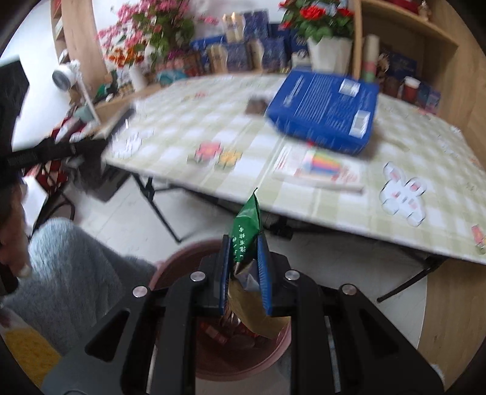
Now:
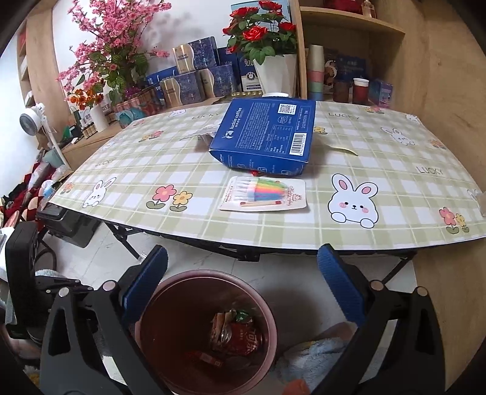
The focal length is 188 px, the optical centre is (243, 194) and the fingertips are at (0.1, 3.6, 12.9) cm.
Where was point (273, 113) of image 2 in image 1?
[335, 89]
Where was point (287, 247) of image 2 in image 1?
[339, 226]
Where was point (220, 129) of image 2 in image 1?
[277, 95]
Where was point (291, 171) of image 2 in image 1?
[349, 149]
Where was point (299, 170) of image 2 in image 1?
[358, 150]
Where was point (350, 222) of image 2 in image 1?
[399, 216]
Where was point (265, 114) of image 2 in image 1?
[326, 88]
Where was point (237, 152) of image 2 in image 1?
[295, 121]
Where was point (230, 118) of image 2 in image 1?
[289, 87]
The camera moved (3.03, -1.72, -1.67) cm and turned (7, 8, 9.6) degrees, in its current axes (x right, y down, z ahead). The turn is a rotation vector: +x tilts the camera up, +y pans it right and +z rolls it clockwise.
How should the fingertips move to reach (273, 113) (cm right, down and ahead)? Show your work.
Same point in image 1: (335, 89)
Lens distortion: too large to triangulate
Depth: about 27.1 cm
Right of the camera: about 4.7 cm
Down from the camera: about -12.7 cm
From the fingertips = (right, down, depth) - fingertips = (4.7, -12.7, 27.1) - (0.1, 3.6, 12.9) = (4.6, -16.3, 14.2) cm
Would the fingertips close on that exact spot? no
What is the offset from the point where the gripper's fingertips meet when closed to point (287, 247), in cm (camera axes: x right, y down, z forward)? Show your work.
Same point in image 1: (339, 226)
Lens distortion: too large to triangulate
Depth: about 18.4 cm
Right of the camera: about 4.5 cm
Down from the camera: about 5.4 cm
From the fingertips = (right, down, depth) - fingertips = (4.5, 5.4, 18.4) - (0.1, 3.6, 12.9) = (4.4, 1.8, 5.5) cm
Would the fingertips close on that exact spot? no
